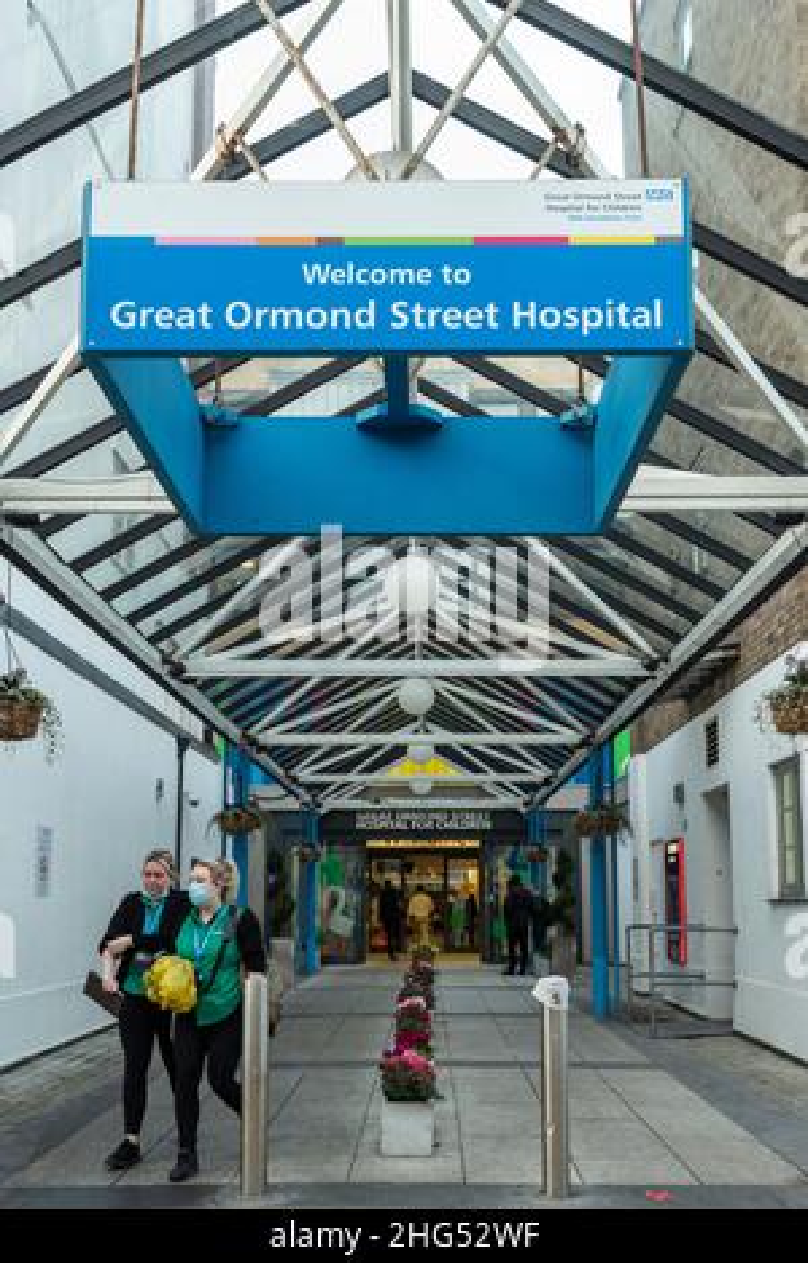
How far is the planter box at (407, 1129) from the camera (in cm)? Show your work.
Endpoints: (407, 1102), (407, 1158)
Real size: about 29.0 cm
Size in pixels = 1158 - 1102 = 56 px
Focal length: about 1470 px
Depth = focal length * real size / size in pixels = 1470 * 29.0 / 56 = 761.2 cm
